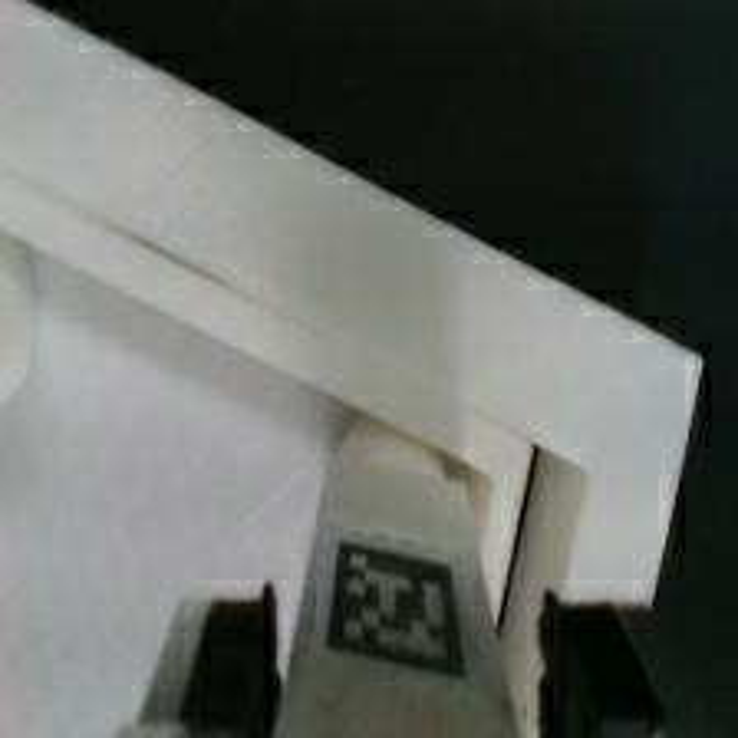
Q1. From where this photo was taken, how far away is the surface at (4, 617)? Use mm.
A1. 147 mm.

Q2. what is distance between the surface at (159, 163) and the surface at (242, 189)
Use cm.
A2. 1.7 cm.

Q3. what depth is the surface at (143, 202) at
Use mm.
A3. 109 mm.

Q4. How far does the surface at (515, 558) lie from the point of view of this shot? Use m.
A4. 0.128 m.

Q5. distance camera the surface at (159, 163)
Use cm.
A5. 10.8 cm.

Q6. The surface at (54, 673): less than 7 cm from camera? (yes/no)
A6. No.

